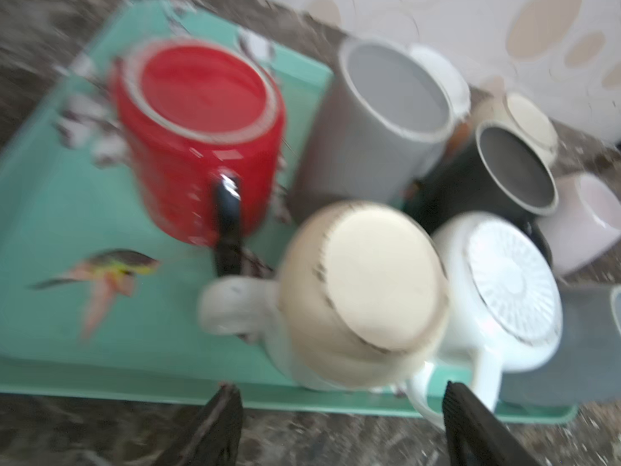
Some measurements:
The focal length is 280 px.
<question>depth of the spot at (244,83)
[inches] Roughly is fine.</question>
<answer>about 6 in</answer>
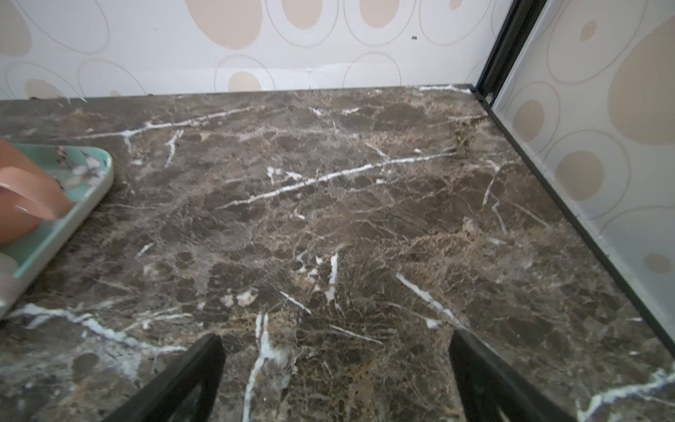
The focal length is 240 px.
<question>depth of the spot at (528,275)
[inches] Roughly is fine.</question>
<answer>about 8 in</answer>
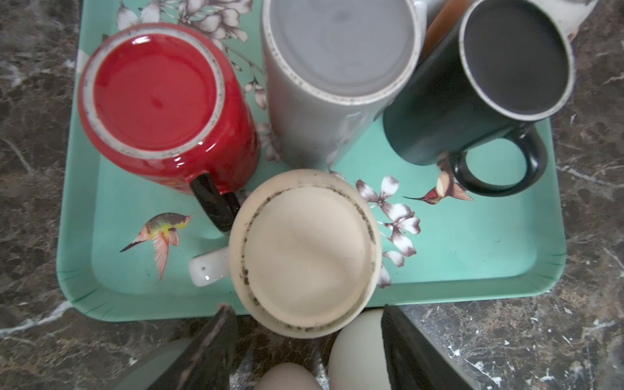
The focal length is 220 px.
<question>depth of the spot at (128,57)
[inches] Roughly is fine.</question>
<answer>about 5 in</answer>
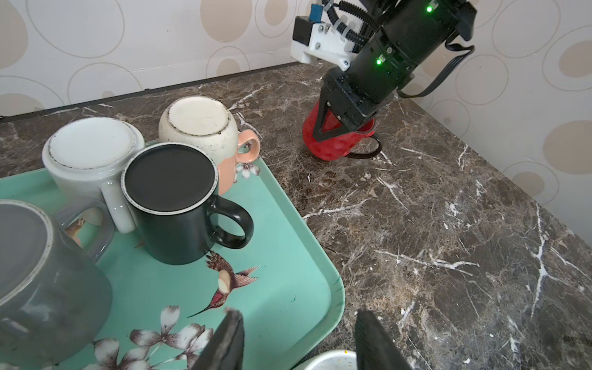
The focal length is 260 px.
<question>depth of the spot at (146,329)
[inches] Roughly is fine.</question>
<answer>about 10 in</answer>
